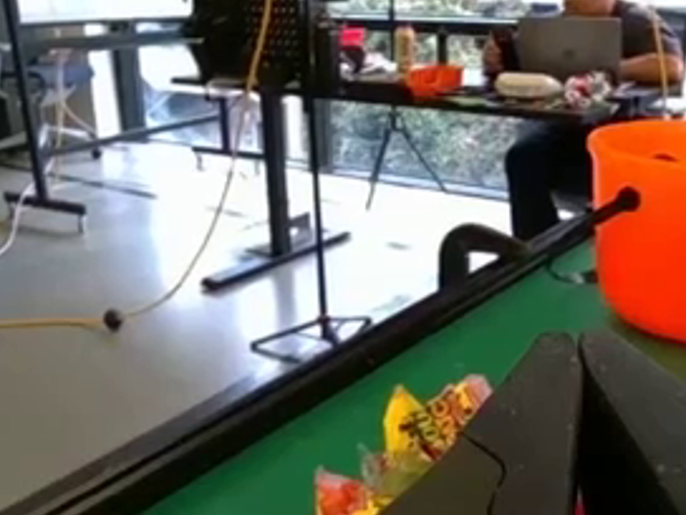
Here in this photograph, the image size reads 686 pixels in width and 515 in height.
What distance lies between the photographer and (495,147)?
12.013 feet

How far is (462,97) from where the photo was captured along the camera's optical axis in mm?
2175

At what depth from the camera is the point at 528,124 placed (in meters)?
2.903

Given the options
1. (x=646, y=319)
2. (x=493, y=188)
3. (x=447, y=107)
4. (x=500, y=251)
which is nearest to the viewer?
(x=646, y=319)

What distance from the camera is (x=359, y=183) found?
4087mm

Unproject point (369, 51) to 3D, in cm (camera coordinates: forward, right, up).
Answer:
(316.4, 11.0, 79.7)

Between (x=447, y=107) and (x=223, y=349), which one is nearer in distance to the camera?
(x=447, y=107)

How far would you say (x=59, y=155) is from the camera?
4547 millimetres

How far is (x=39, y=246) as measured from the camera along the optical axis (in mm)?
3442

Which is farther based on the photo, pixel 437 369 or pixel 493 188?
pixel 493 188

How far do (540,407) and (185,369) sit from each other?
237.4cm

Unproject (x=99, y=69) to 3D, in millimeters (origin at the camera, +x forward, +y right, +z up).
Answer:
(4523, -1261, 997)

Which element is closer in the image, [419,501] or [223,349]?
[419,501]

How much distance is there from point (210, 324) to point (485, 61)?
1202 mm

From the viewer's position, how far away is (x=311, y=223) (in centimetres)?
343.5

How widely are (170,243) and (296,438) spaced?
300.8 cm

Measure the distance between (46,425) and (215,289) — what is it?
0.875m

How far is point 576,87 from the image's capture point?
2.071 meters

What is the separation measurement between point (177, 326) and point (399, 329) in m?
2.187

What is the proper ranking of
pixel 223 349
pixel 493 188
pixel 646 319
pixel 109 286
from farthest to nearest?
pixel 493 188 > pixel 109 286 > pixel 223 349 > pixel 646 319

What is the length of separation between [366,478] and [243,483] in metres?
0.067

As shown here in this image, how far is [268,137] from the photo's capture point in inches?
119.73

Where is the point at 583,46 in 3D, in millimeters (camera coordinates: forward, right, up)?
(2230, 684, 599)
